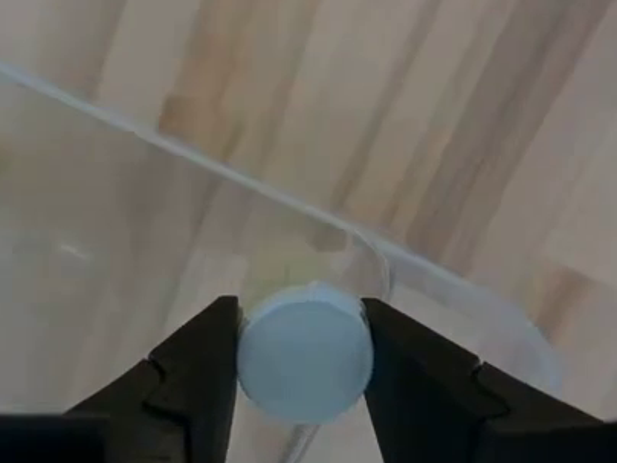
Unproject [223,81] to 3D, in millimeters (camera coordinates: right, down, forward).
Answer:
(-27, -47, 155)

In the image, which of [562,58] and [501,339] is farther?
[501,339]

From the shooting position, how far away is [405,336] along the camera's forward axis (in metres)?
0.086

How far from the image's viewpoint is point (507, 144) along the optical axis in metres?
0.171

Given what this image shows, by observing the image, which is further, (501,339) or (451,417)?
(501,339)

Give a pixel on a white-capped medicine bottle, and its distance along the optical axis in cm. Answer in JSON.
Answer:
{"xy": [301, 353], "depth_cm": 9.1}

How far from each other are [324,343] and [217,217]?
8.5 cm

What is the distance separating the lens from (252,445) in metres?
0.189

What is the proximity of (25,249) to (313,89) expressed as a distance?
0.111 meters

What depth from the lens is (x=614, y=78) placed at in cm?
17.0

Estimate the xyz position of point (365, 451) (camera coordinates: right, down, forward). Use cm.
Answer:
(2.2, 8.6, 19.5)

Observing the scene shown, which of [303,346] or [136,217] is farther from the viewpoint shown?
[136,217]

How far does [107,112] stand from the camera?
15.3 cm

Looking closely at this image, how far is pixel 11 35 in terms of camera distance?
14.4 cm

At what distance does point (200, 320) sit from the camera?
0.091 m

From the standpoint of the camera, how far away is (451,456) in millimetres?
67

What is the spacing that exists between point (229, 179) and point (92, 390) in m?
0.094

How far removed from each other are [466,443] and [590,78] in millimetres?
148
